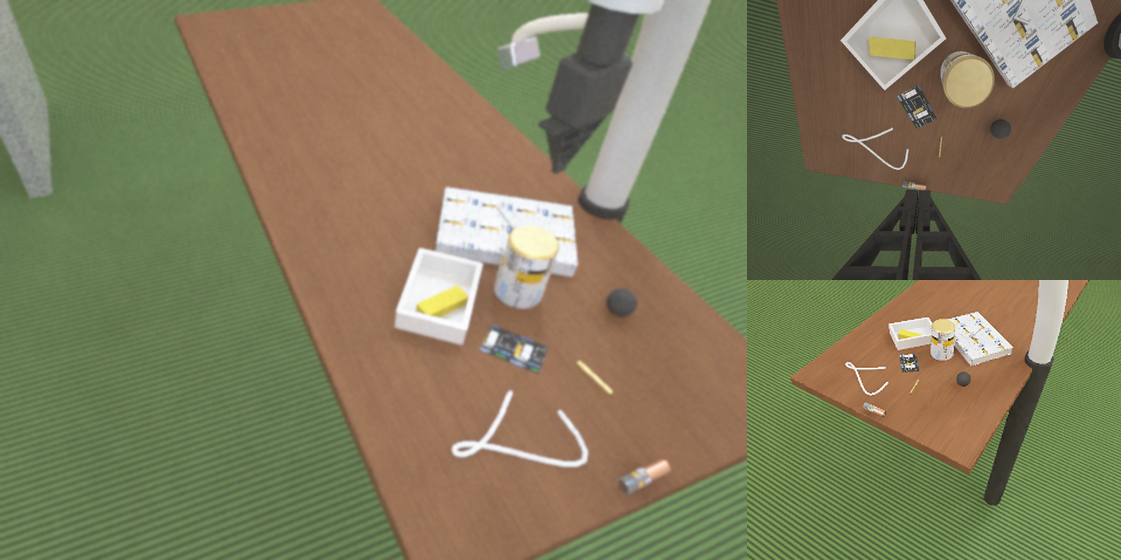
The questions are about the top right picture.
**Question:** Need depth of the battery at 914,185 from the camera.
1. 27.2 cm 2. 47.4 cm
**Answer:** 2. 47.4 cm

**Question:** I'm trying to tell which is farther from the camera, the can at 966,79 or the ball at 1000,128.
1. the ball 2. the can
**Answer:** 1. the ball

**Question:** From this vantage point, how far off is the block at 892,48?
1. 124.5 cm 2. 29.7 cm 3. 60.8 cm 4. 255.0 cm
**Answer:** 2. 29.7 cm

